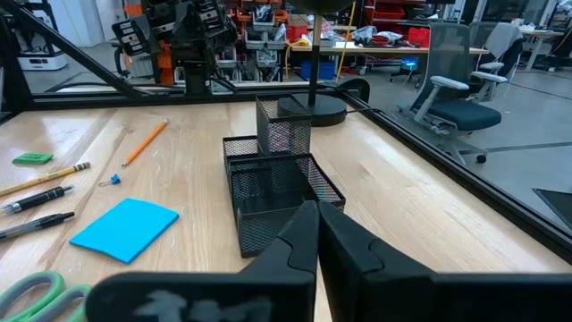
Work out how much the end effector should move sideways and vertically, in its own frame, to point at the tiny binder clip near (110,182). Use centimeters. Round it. left: 25 centimeters, down: 10 centimeters
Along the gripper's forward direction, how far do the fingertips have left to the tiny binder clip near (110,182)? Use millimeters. 255 millimeters
